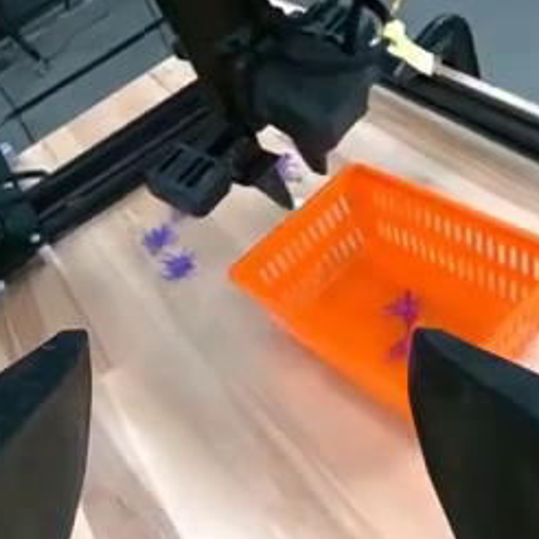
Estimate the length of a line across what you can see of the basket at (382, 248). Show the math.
Physical size ≈ 14.9 cm
Edge pixels: (310, 201), (515, 358)
Apparent size = sqrt((515 - 310)^2 + (358 - 201)^2) = 258 px
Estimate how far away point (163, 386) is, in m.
0.46
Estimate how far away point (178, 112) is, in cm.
66.8
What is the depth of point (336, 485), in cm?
36.4
